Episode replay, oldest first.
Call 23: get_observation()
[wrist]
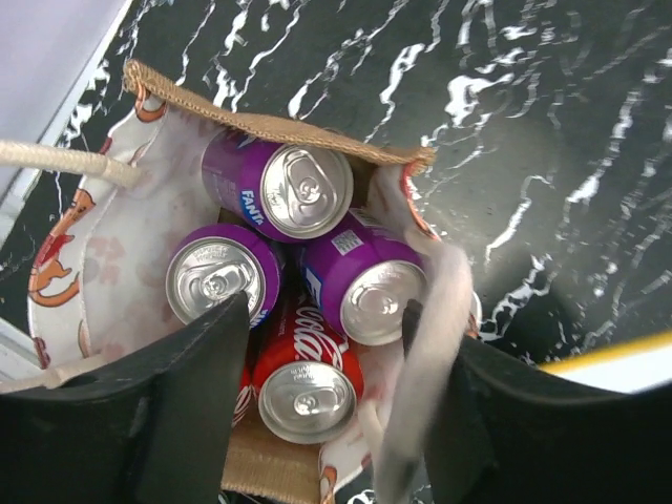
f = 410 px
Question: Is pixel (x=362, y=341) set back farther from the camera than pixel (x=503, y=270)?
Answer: no

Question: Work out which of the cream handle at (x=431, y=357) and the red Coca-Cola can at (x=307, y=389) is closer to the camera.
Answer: the cream handle

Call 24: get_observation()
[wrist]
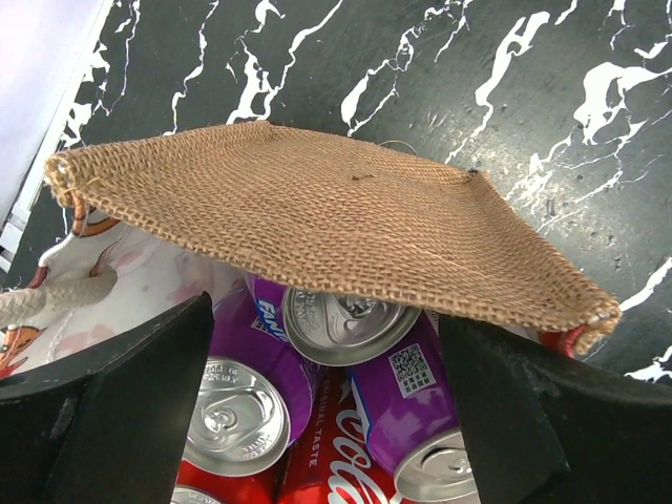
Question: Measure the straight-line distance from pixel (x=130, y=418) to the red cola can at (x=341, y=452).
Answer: approx. 4 inches

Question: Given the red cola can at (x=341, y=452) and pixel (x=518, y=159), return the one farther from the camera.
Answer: pixel (x=518, y=159)

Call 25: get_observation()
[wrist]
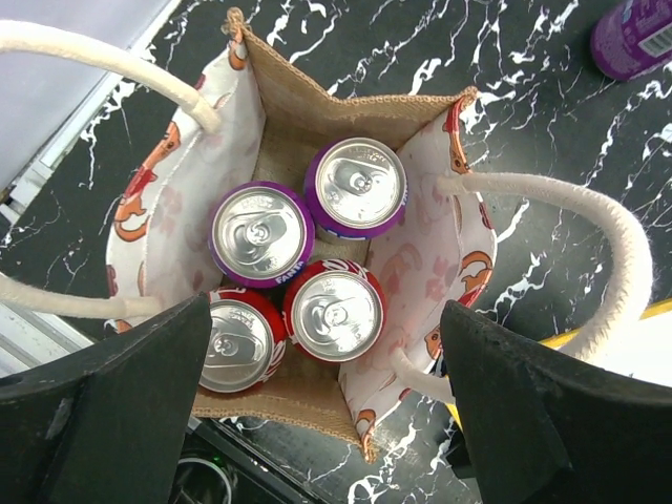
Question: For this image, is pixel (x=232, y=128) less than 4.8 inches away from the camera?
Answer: no

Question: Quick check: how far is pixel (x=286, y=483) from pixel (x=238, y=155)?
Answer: approx. 11 inches

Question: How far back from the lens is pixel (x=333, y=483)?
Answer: approx. 14 inches

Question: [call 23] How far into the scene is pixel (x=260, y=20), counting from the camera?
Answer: approx. 12 inches

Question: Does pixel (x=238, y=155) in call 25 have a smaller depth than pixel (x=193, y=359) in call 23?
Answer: no

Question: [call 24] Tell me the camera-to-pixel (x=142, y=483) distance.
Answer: approx. 4 inches

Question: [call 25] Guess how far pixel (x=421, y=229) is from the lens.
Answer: approx. 11 inches

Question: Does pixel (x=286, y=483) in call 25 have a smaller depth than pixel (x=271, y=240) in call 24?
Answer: no

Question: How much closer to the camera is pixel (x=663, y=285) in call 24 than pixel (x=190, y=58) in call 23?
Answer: 3 inches

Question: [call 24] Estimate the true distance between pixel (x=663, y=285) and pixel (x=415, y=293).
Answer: approx. 8 inches

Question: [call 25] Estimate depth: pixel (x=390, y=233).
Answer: approx. 13 inches

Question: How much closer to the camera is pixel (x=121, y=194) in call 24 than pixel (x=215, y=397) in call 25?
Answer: 5 inches

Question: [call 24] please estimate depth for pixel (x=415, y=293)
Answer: approx. 4 inches

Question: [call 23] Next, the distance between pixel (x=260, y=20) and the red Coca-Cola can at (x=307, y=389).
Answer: approx. 11 inches

